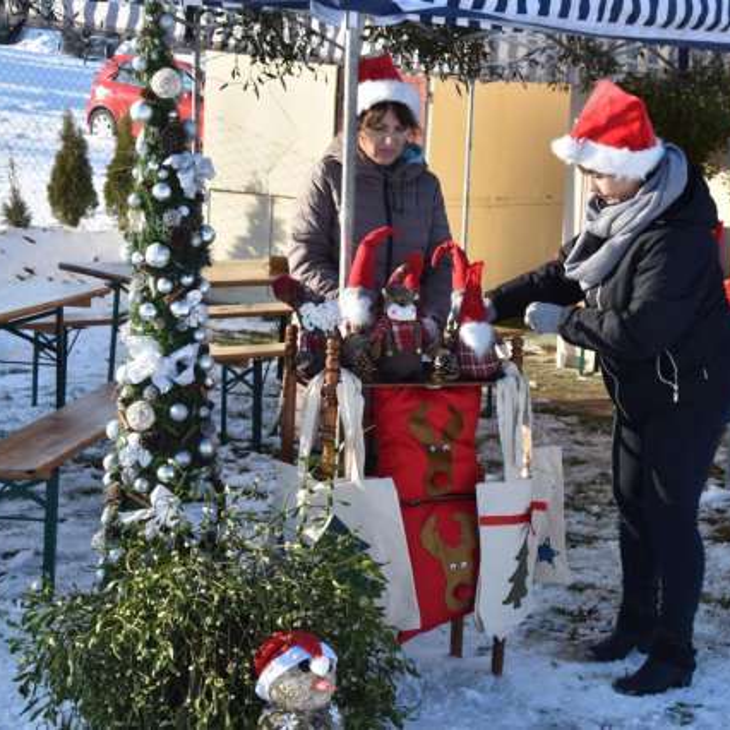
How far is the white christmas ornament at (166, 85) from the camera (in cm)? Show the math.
Edge pixels: (149, 83), (184, 83)
Physical span ≈ 9.4 cm
Span in the image = 184 − 149 = 35 px
Focal length ≈ 1300 px
Depth = focal length × physical span / span in the image = 1300 × 9.4 / 35 = 349.1 cm
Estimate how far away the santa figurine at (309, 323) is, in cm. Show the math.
Edge pixels: (280, 275), (310, 379)
Physical span ≈ 33.5 cm
Span in the image = √((310 − 280)² + (379 − 275)²) = 108 px
Depth = focal length × physical span / span in the image = 1300 × 33.5 / 108 = 403.2 cm
